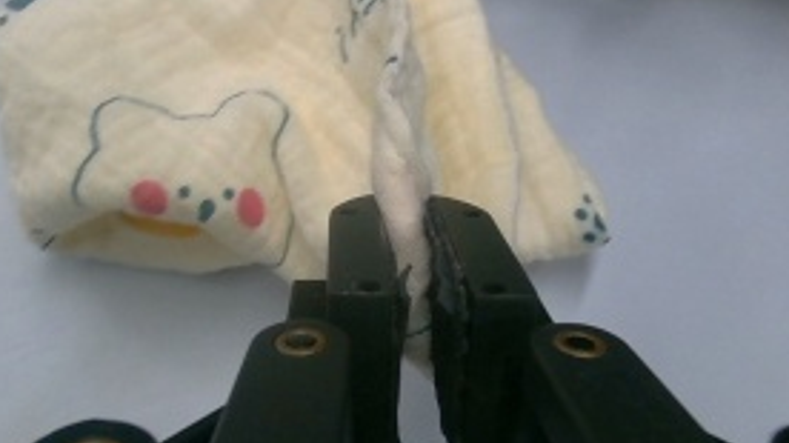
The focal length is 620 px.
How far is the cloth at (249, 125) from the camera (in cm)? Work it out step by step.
True size ≈ 13.5 cm
Edge pixels: (4, 125), (547, 125)
Size in pixels = 547 - 4 = 543 px
Distance = focal length * true size / size in pixels = 620 * 13.5 / 543 = 15.4 cm
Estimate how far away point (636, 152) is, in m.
0.207
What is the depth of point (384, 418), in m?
0.087
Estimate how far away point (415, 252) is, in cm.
10.5
